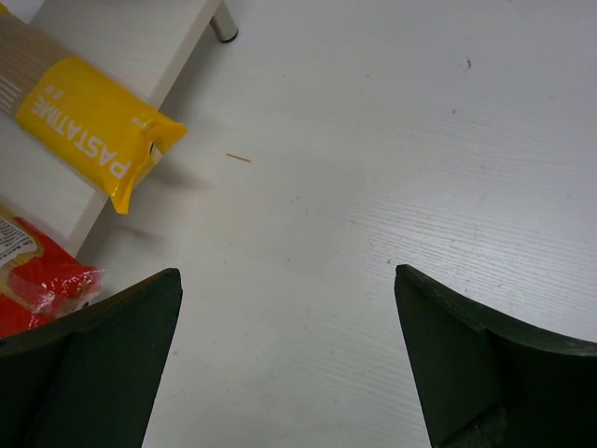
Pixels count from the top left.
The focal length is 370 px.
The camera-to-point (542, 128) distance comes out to 12.6in.
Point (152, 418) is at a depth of 12.5in.
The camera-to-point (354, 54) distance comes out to 15.0in.
